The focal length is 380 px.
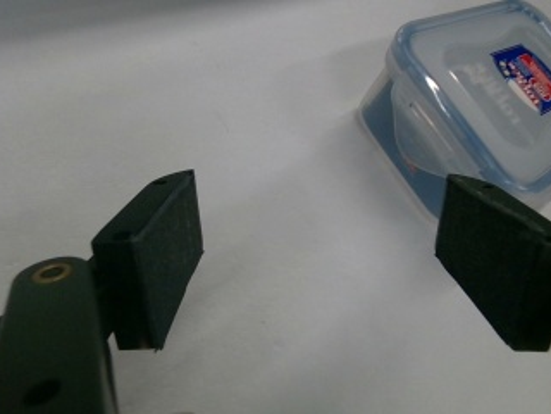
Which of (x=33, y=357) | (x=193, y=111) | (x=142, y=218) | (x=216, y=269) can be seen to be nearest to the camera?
(x=33, y=357)

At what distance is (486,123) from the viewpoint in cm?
15.1

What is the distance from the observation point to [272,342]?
0.450ft

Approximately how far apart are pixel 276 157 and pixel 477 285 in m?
0.11

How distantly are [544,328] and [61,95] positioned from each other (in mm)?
177

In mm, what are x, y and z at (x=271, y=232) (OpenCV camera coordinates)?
(-2, 10, 156)

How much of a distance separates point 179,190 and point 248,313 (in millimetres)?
64

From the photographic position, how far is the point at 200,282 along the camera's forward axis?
0.456 feet

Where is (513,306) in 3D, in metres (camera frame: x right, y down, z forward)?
(0.049, 0.020, 0.074)

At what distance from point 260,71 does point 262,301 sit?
11.7cm

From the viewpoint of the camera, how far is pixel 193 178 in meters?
0.10

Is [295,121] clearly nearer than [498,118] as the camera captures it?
No

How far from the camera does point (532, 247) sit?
6.9 centimetres

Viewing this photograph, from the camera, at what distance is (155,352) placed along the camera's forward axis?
0.12 m

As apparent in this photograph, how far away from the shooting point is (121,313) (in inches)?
3.02

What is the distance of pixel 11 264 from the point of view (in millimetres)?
124

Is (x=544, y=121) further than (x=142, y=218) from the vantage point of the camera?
Yes
